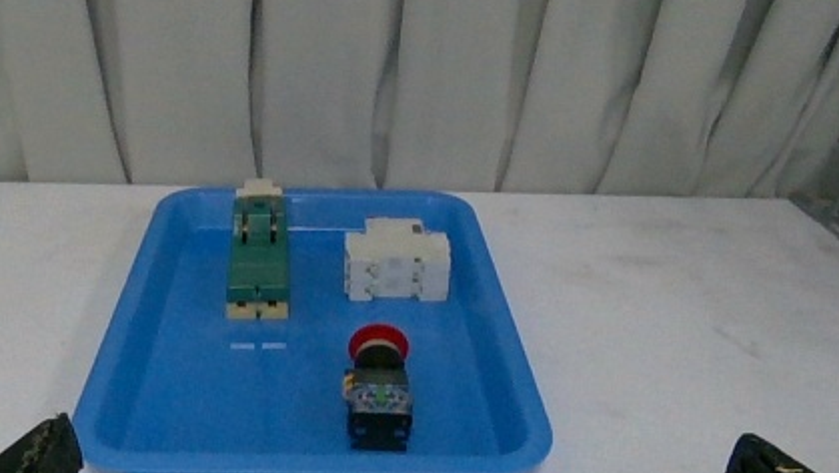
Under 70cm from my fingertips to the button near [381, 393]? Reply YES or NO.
YES.
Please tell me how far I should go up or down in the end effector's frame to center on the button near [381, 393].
Down: 22.4cm.
